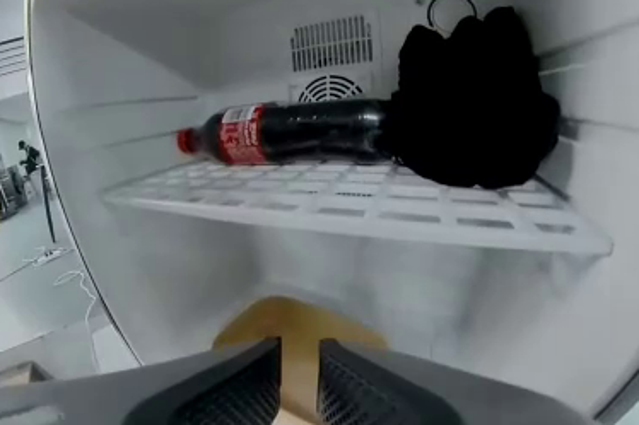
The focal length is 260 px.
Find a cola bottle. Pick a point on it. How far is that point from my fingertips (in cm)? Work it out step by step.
Where the fingertips would meet: pixel (290, 334), depth ≈ 10.7 cm
Cola bottle: pixel (330, 128), depth ≈ 20.6 cm
Ahead = object depth - fingertip depth = 20.6 - 10.7 = 9.9 cm
Right of the fingertips ≈ 2.7 cm
Down from the fingertips ≈ -12.3 cm
Distance = sqrt(ahead^2 + right^2 + down^2) = sqrt(9.9^2 + 2.7^2 + (-12.3)^2) = 16.0 cm
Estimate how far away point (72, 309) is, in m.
1.215
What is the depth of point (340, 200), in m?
0.144
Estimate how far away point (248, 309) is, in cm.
29.4
